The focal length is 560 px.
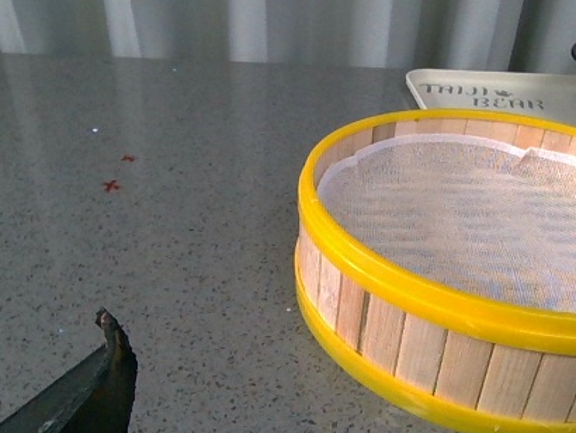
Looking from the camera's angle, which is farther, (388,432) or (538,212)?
(538,212)

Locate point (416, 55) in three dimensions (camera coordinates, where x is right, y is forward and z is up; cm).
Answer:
(16.3, 70.9, 20.3)

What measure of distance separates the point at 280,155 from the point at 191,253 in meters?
0.159

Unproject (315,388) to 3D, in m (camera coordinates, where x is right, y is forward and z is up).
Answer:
(0.012, 0.250, -0.078)

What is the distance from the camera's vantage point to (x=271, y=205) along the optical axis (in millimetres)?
398

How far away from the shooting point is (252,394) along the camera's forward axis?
247 millimetres

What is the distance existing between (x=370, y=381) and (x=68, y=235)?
218 millimetres

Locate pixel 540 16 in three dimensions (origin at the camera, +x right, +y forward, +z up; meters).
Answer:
(0.312, 0.686, 0.248)

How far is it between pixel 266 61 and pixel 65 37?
255 mm

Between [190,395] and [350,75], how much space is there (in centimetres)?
53.8

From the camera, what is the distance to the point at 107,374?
0.278ft

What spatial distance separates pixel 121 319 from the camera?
0.949 feet

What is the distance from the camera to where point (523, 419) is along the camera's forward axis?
0.708 feet

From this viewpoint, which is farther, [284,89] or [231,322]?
[284,89]

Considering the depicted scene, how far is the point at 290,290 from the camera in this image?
31.3 cm

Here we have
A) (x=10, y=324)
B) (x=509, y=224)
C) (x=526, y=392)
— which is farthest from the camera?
(x=509, y=224)

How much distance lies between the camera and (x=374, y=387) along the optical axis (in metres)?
0.244

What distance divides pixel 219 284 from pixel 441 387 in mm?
140

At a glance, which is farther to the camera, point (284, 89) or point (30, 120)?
point (284, 89)

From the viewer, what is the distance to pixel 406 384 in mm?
233

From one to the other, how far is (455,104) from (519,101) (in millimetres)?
81

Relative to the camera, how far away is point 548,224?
1.068 feet

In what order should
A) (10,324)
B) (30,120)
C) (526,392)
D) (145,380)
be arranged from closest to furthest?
(526,392)
(145,380)
(10,324)
(30,120)
